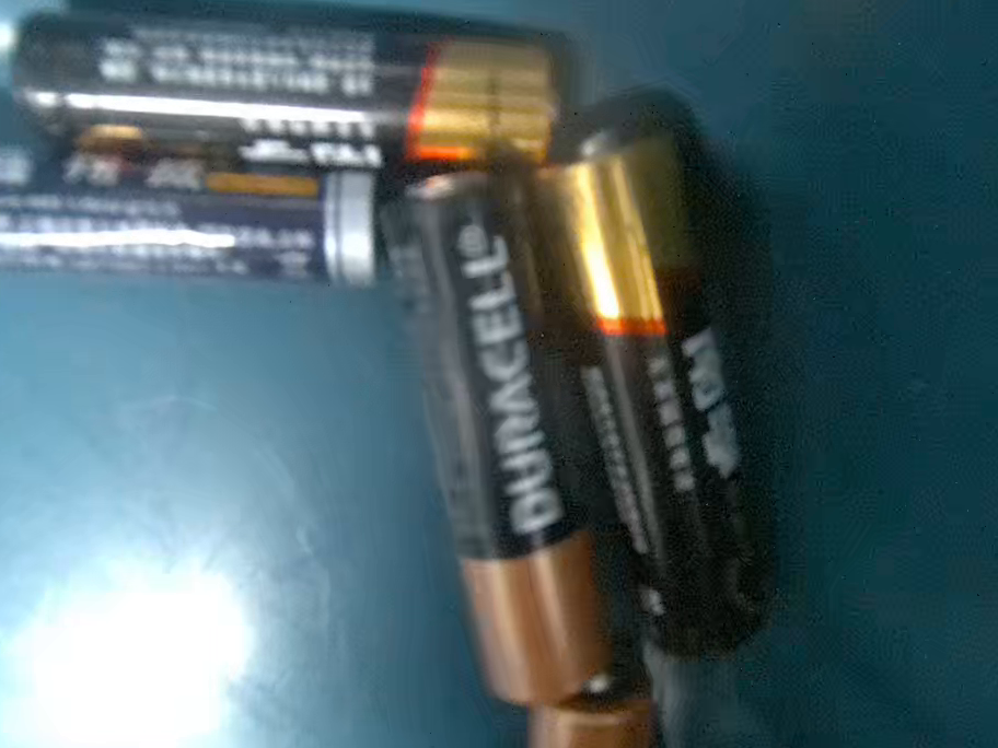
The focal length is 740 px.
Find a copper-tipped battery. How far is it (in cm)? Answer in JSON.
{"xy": [456, 228], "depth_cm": 6.2}
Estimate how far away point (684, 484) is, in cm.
7.4
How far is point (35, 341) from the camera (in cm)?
7.0
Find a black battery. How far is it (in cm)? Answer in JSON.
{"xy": [625, 186], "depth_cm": 6.4}
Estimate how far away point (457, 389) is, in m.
0.065
